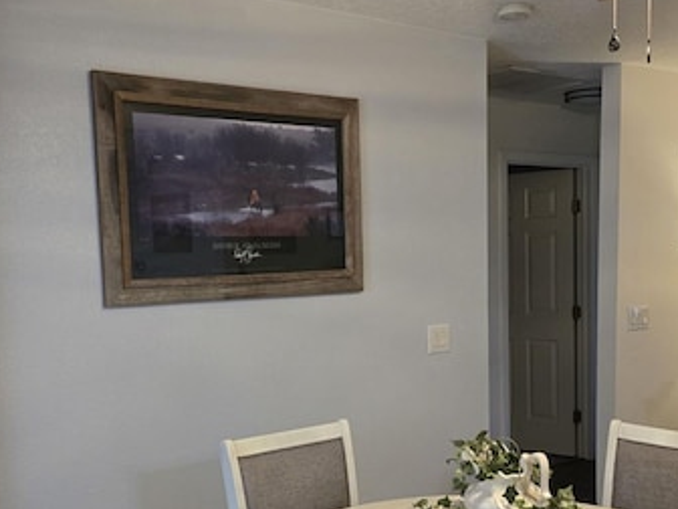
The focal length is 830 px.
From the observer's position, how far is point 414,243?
3.36m

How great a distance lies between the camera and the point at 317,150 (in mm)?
3087

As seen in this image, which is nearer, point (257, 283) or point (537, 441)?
point (257, 283)

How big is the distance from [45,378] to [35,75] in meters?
0.91

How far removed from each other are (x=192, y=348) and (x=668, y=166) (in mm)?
2789

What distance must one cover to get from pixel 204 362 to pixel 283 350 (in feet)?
1.02

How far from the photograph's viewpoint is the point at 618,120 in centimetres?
409

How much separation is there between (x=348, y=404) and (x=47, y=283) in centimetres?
121

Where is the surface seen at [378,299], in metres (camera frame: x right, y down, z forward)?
(0.16, 0.18, 3.24)

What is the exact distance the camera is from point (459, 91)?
3494 mm

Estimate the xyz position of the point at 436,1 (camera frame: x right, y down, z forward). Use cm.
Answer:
(35, -90, 300)

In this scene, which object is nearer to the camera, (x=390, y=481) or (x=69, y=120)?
(x=69, y=120)

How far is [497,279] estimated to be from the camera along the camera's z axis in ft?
16.4

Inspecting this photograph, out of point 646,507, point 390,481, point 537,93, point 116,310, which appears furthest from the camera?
point 537,93

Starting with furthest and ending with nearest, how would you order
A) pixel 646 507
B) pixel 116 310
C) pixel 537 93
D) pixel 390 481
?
1. pixel 537 93
2. pixel 390 481
3. pixel 116 310
4. pixel 646 507

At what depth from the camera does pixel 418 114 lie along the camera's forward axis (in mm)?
3375

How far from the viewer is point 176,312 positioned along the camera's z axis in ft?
9.04

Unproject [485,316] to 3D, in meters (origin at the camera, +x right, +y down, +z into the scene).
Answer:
(0.64, 0.27, 3.57)

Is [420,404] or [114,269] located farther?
[420,404]

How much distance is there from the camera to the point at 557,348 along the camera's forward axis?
5.35 m

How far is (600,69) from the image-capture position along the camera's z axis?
418cm

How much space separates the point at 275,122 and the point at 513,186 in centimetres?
293

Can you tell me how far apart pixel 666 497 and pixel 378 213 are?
60.5 inches
